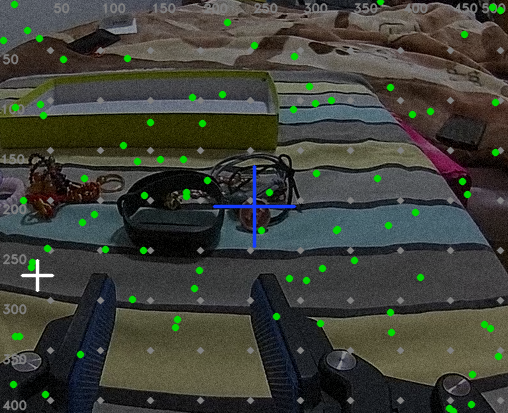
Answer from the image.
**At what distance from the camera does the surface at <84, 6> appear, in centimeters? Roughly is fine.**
181

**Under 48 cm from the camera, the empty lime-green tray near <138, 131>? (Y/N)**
Y

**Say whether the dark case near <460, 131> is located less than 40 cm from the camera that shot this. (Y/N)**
N

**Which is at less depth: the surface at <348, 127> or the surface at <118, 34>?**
surface at <348, 127>

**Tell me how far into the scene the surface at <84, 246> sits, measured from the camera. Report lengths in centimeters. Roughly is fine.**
23

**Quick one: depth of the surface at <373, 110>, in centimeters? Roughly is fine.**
44

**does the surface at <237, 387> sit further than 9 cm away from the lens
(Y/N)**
Y

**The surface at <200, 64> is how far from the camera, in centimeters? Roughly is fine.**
85

